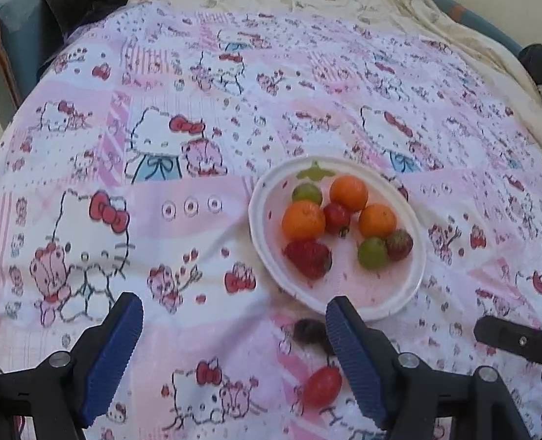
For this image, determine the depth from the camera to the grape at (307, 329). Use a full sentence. Along the camera's viewing axis, the grape at (307, 329) is 9.3 inches out.
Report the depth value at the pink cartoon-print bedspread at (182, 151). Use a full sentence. Relative to the camera, the pink cartoon-print bedspread at (182, 151) sits at a depth of 12.3 inches.
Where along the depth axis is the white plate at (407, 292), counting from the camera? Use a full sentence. From where the picture was taken, the white plate at (407, 292) is about 10.7 inches away.
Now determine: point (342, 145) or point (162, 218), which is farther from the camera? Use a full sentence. Of the two, point (342, 145) and point (162, 218), the farther is point (342, 145).
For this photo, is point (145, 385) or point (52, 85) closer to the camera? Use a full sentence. Of the two, point (145, 385) and point (52, 85), the one nearest the camera is point (145, 385).
